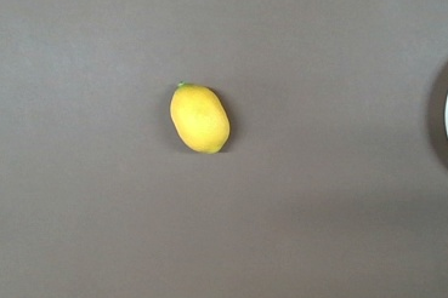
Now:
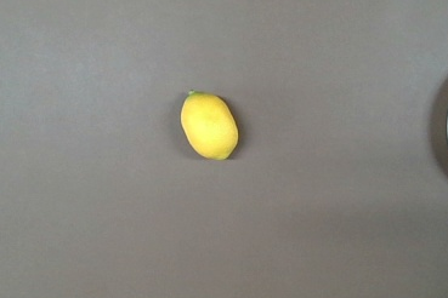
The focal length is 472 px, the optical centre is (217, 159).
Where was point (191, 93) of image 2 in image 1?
[180, 85]
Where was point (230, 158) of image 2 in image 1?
[221, 150]
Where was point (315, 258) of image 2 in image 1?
[310, 252]
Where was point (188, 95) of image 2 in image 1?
[178, 87]
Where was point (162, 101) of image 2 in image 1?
[151, 93]
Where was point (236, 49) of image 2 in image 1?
[226, 38]
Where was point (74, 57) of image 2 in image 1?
[60, 50]
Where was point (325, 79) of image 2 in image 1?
[319, 68]
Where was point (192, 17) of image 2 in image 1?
[180, 6]
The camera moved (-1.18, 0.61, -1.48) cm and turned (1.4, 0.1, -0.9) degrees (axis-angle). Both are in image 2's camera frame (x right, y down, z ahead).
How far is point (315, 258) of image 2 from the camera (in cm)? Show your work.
Match in image 1: (310, 252)
Lens distortion: small
Without the rotation = (310, 252) rotated by (-1.4, -0.1, 0.9) degrees = (308, 265)
Shift in x = 308 − 315 = -7 px, too small to triangulate
Depth ≈ 63.0 cm
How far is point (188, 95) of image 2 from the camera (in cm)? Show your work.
Match in image 1: (178, 87)
Lens distortion: small
Without the rotation = (178, 87) rotated by (-1.4, -0.1, 0.9) degrees = (178, 98)
Shift in x = 178 − 188 = -10 px
Pixels from centre = 178 − 217 = -39 px
Depth = (focal length × move right − pixels from centre × move ahead) ÷ shift = (472 × (-1.18) − (-39) × (-1.48)) ÷ (-10) = (-556.96 − 57.72) ÷ (-10) = -614.68 ÷ (-10) = 61.5 cm
